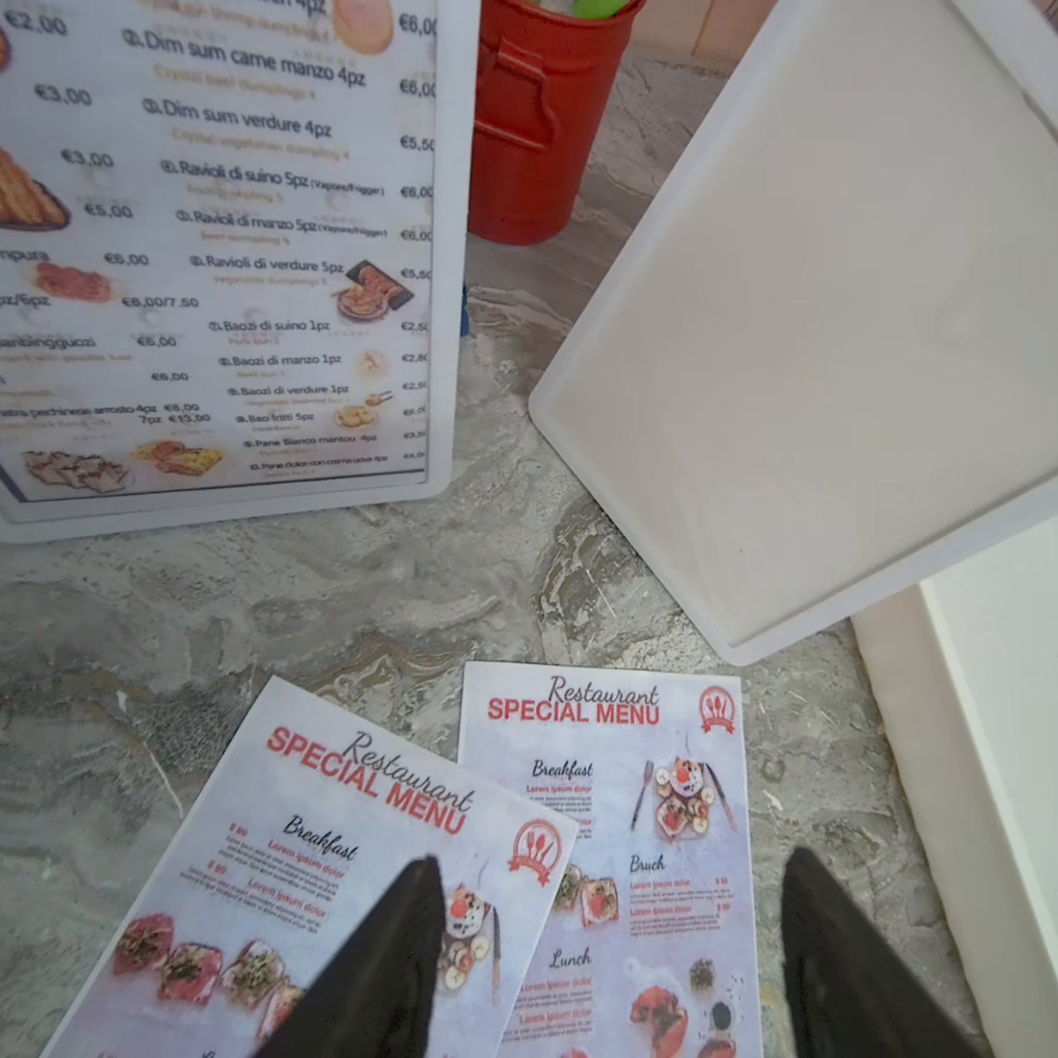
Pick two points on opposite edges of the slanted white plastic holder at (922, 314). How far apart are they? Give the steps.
Actual size ≈ 15.9 cm
Edge pixels: (708, 115), (1034, 523)
Apparent size = √((1034 - 708)² + (523 - 115)²) = 522 px
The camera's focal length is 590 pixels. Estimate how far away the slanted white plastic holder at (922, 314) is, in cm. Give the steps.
Depth = focal length × actual size / apparent size = 590 × 15.9 / 522 = 18.0 cm
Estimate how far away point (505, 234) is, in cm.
32.2
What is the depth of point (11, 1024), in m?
0.184
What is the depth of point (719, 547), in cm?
26.7
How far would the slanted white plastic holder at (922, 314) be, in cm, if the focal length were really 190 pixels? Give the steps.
Depth = focal length × actual size / apparent size = 190 × 15.9 / 522 = 5.8 cm
